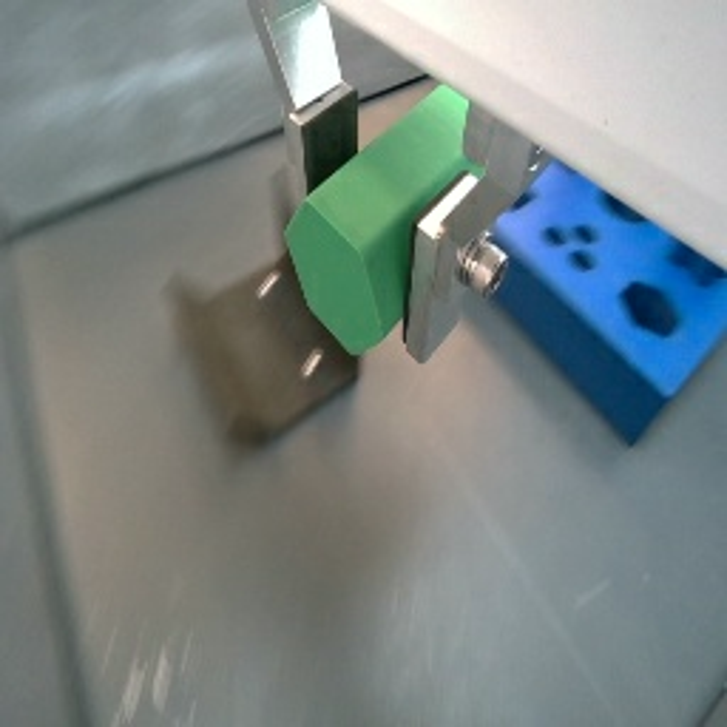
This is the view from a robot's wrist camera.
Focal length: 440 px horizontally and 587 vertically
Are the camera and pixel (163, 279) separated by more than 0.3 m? Yes
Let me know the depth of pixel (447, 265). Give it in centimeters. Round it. Approximately 11 cm
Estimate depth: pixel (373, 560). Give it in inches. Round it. Approximately 11 in
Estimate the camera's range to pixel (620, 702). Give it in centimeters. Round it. Approximately 25 cm
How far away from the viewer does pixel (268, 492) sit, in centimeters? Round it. Approximately 30 cm
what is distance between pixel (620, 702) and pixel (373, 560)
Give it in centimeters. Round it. Approximately 15 cm
